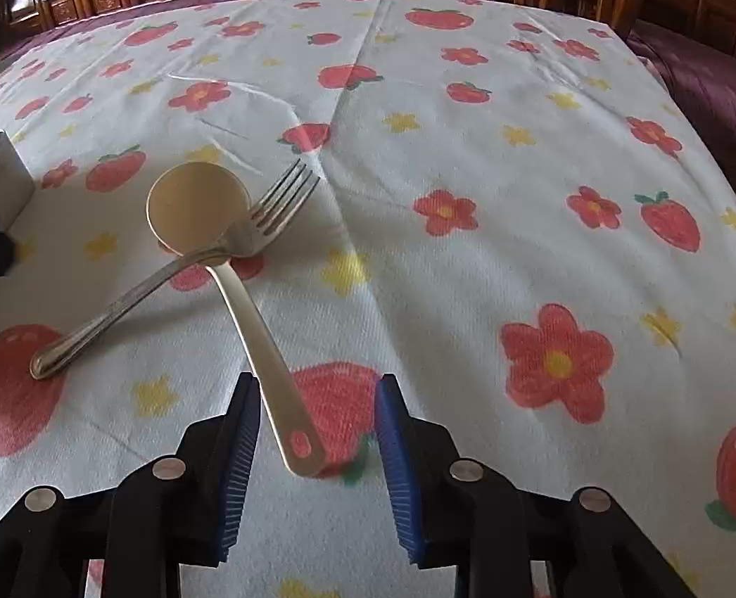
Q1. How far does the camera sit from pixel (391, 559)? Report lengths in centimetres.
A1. 13.2 centimetres.

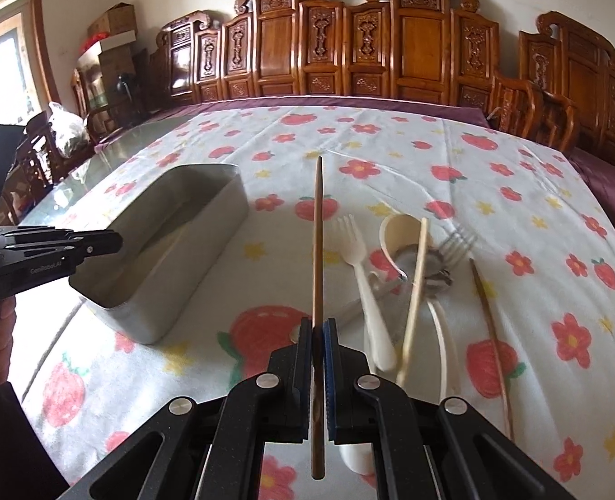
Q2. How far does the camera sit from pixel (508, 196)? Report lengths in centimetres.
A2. 30.3 centimetres.

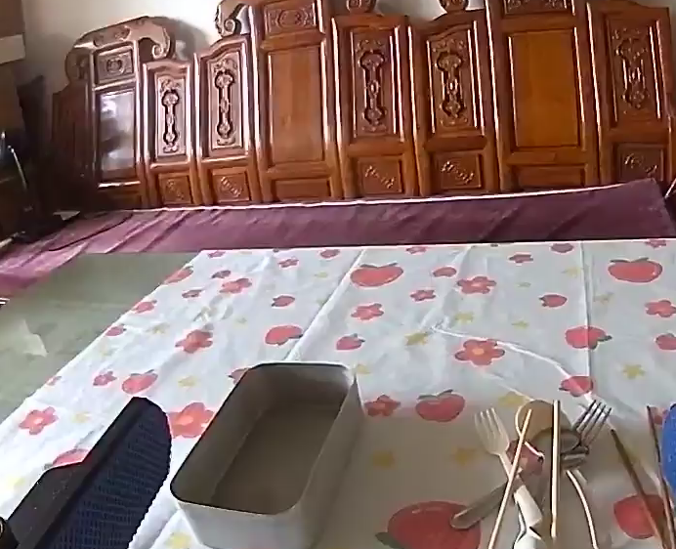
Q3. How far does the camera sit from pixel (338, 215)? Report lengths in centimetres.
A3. 154.1 centimetres.

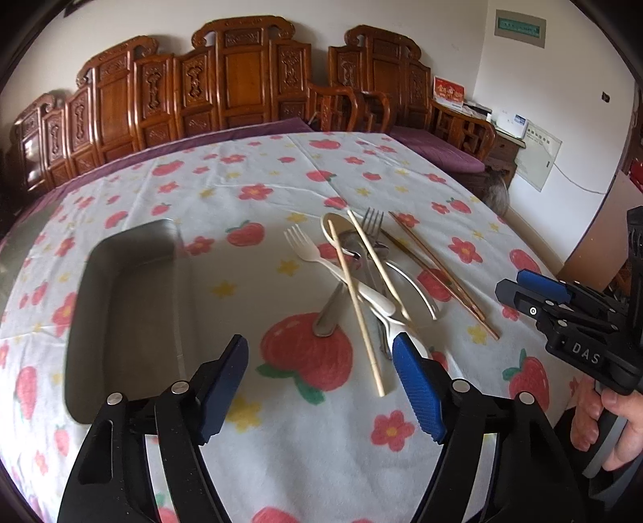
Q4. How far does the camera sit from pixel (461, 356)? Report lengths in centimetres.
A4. 20.5 centimetres.

